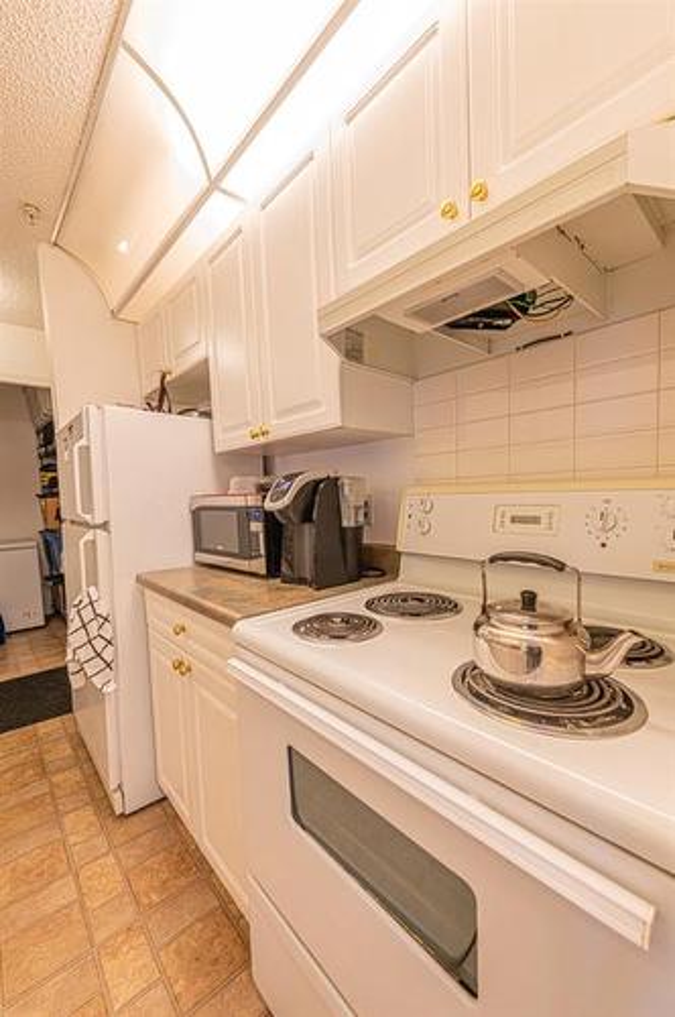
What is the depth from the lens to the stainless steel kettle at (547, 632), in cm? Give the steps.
Edge pixels: (473, 638), (643, 638)
Physical size across the line of sight ≈ 21.0 cm
Size in pixels = 643 − 473 = 170 px
Focal length ≈ 430 px
Distance = focal length × physical size ÷ size in pixels = 430 × 21.0 ÷ 170 = 53.1 cm
